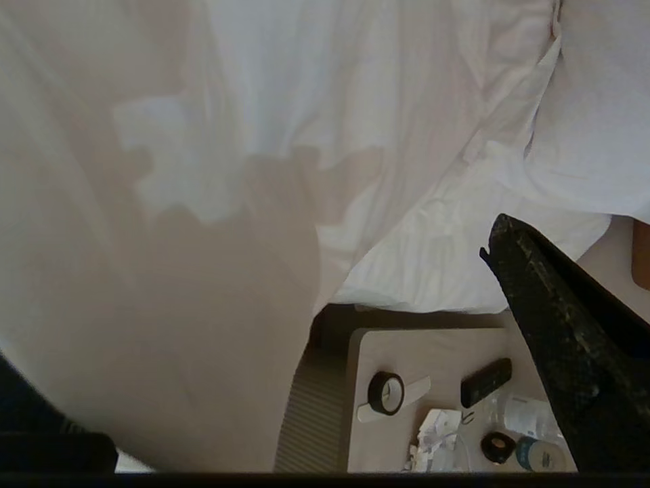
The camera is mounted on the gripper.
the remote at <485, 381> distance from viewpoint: 80.2cm
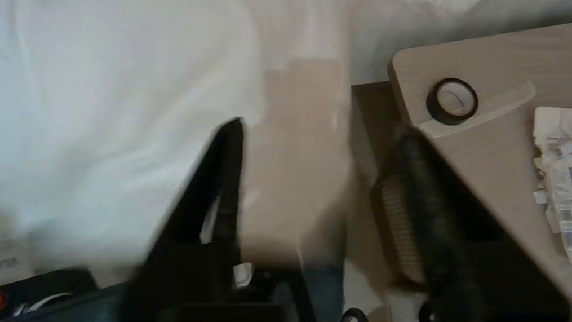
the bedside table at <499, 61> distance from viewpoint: 45.6cm
